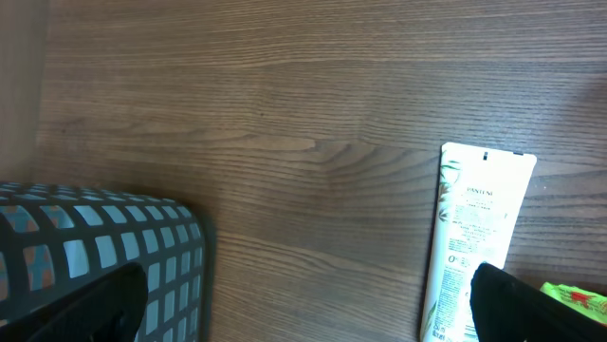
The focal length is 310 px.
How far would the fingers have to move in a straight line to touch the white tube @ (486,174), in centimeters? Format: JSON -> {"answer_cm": 25}
